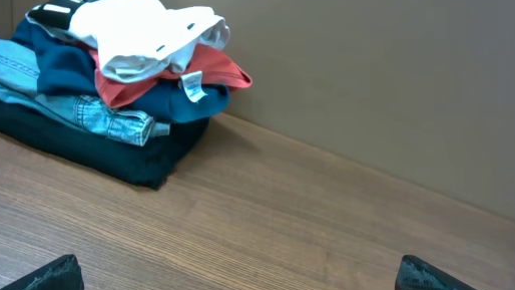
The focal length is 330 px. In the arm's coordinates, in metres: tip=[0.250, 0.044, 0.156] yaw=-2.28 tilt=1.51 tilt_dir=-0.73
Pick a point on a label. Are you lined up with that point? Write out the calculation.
Label: at (191, 79)
Where the gripper would land if lowered vertically: below the picture
Error right in the picture ~ -0.048 m
Error up in the picture ~ 0.338 m
Picture right, in the arm's axes = (cos(yaw), sin(yaw)) = (cos(-2.28), sin(-2.28)) = (-0.651, -0.759)
Picture up, in the arm's axes = (-sin(yaw), cos(yaw)) = (0.759, -0.651)
Move = error right * picture right + error up * picture up = -0.048 * (-0.651, -0.759) + 0.338 * (0.759, -0.651) = (0.288, -0.184) m
New position = tip + move = (0.250, 0.044) + (0.288, -0.184) = (0.538, -0.140) m
Length of the move = sqrt(0.288**2 + (-0.184)**2) = 0.342 m
Lined up (within 0.02 m)? 0.342 >= 0.02, so no
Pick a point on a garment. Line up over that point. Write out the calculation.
Garment: at (139, 165)
Where the gripper would land if lowered vertically: below the picture
Error right in the picture ~ -0.076 m
Error up in the picture ~ 0.251 m
Picture right, in the arm's axes = (cos(yaw), sin(yaw)) = (cos(-2.28), sin(-2.28)) = (-0.651, -0.759)
Picture up, in the arm's axes = (-sin(yaw), cos(yaw)) = (0.759, -0.651)
Move = error right * picture right + error up * picture up = -0.076 * (-0.651, -0.759) + 0.251 * (0.759, -0.651) = (0.240, -0.106) m
New position = tip + move = (0.250, 0.044) + (0.240, -0.106) = (0.490, -0.062) m
Length of the move = sqrt(0.240**2 + (-0.106)**2) = 0.262 m
Lined up already (within 0.02 m)? 0.262 >= 0.02, so no
